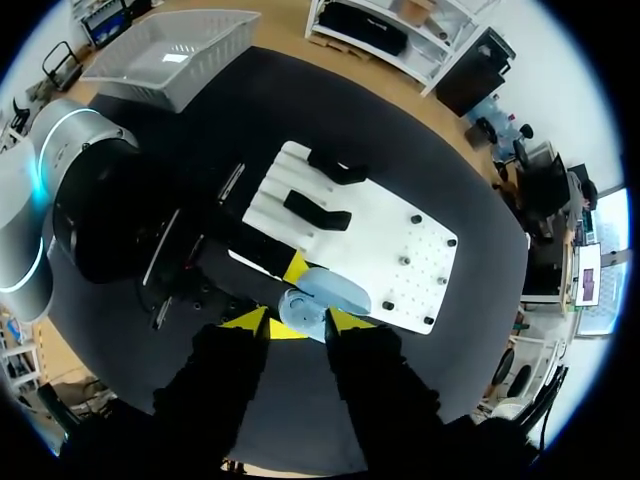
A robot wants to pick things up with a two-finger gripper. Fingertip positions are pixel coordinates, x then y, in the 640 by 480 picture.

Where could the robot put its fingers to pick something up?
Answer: [[305, 232], [320, 199]]

